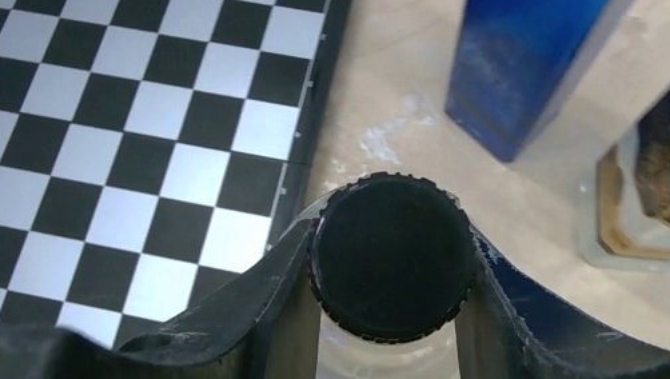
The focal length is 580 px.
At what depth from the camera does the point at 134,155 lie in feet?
1.226

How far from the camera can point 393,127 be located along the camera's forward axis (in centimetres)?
38.3

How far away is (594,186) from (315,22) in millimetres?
207

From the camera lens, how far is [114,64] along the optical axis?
1.289 feet

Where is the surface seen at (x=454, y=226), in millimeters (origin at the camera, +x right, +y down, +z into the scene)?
(22, 7, 106)

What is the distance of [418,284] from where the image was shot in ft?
0.344

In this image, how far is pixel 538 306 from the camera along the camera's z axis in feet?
0.294

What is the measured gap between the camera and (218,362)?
0.067 m

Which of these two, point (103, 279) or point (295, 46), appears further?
point (295, 46)

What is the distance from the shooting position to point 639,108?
36.9 cm

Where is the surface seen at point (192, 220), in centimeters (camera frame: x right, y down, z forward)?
(-8.4, 1.8, 35.9)

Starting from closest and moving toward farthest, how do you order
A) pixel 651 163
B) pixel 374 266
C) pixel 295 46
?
pixel 374 266
pixel 651 163
pixel 295 46

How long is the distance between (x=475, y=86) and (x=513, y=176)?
0.081 meters

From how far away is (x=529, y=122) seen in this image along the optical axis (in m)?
0.302

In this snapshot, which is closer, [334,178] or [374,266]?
[374,266]

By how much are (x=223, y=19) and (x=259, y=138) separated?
0.091 metres

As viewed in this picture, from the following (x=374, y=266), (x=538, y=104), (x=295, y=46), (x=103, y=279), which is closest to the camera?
(x=374, y=266)

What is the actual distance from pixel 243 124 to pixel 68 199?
0.375ft

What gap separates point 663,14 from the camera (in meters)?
0.386

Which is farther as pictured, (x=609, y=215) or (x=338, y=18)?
(x=338, y=18)

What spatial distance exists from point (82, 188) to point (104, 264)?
0.051 meters

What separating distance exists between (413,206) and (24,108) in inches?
14.13

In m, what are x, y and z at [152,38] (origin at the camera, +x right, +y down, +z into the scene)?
(-0.121, -0.102, 0.396)
